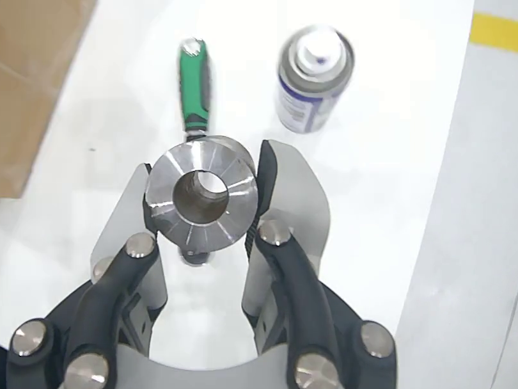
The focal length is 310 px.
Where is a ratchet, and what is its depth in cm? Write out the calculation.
Location: (194, 84)
Edge pixels: (178, 87), (211, 86)
Size in pixels = √((211 - 178)² + (87 - 86)²) = 33 px
Real size ≈ 2.9 cm
Distance from the camera = focal length × real size / size in pixels = 310 × 2.9 / 33 = 27.2 cm
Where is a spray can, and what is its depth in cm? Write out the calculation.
Location: (311, 84)
Edge pixels: (278, 71), (346, 87)
Size in pixels = √((346 - 278)² + (87 - 71)²) = 70 px
Real size ≈ 4.1 cm
Distance from the camera = focal length × real size / size in pixels = 310 × 4.1 / 70 = 18.2 cm
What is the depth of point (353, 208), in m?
0.253
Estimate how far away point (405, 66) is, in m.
0.258
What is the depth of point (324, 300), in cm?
7.2
